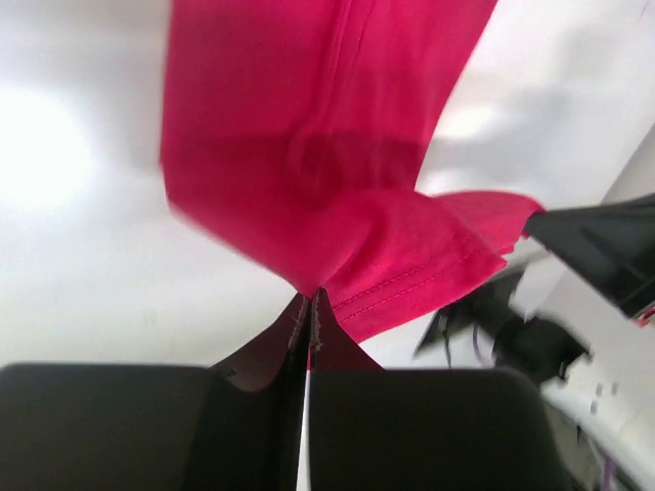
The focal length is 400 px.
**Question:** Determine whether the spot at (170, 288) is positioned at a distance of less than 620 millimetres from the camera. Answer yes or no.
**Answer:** yes

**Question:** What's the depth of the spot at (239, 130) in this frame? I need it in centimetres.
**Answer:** Somewhere near 23 centimetres.

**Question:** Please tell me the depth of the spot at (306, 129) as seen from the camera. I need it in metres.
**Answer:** That's 0.25 metres.

